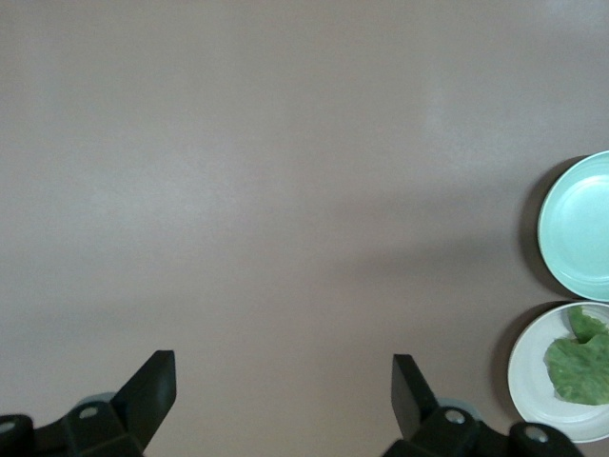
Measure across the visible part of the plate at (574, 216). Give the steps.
Real size ≈ 16.5 cm
Edge pixels: (573, 166), (573, 291)
Apparent size = 291 - 166 = 125 px
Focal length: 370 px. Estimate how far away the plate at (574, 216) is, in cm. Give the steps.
Depth = focal length · real size / apparent size = 370 · 16.5 / 125 = 48.8 cm
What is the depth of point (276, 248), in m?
0.498
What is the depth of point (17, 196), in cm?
49.0
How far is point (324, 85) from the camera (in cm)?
47.8
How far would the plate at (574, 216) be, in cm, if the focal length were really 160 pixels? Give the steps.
Depth = focal length · real size / apparent size = 160 · 16.5 / 125 = 21.1 cm
